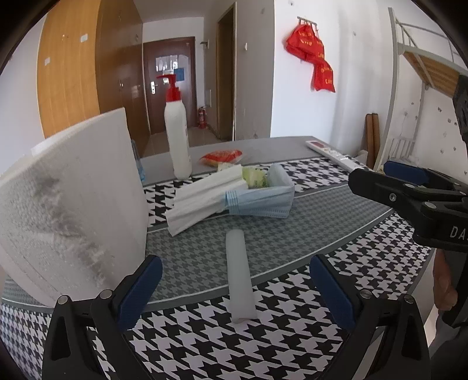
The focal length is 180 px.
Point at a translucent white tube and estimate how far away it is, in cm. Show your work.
Position in the image: (238, 275)
Endpoints: (227, 278), (250, 273)
Size in the image = sqrt((250 - 227)^2 + (278 - 273)^2) = 24 px
Physical size ≈ 2.3 cm
Distance from the camera = focal length * physical size / size in the image = 180 * 2.3 / 24 = 17.2 cm
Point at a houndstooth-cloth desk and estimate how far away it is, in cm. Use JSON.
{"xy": [292, 336], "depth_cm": 12.4}
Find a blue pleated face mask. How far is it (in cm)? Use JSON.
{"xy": [260, 202], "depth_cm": 22.7}
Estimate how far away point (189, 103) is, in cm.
319.3
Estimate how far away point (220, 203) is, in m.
0.23
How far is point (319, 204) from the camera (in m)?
0.27
